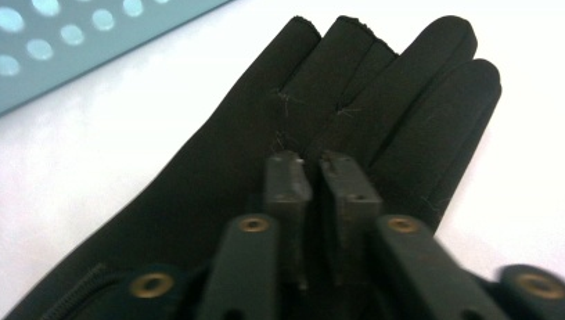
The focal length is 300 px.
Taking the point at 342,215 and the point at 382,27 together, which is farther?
the point at 382,27

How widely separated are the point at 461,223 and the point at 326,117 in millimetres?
63

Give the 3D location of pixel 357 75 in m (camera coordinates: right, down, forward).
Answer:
(0.031, -0.035, 0.124)

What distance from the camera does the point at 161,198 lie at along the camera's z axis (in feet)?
0.329

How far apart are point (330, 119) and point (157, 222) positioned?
2.76 inches

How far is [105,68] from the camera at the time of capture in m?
0.155

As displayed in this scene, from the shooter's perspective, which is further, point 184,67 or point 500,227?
point 184,67

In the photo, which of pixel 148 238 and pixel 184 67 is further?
pixel 184 67

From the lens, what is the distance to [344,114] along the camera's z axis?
0.372 ft

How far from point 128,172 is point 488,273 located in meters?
0.143

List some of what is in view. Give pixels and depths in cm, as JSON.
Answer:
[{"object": "glove", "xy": [396, 83], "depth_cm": 11.7}]

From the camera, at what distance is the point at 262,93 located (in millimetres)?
122

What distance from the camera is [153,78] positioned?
0.493 feet

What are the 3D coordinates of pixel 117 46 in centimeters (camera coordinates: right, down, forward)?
(-8.4, -5.8, 15.2)

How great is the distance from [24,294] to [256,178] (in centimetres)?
9.6

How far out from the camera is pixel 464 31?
132mm

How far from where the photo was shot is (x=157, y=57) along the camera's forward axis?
15.6 centimetres

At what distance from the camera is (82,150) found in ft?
0.442
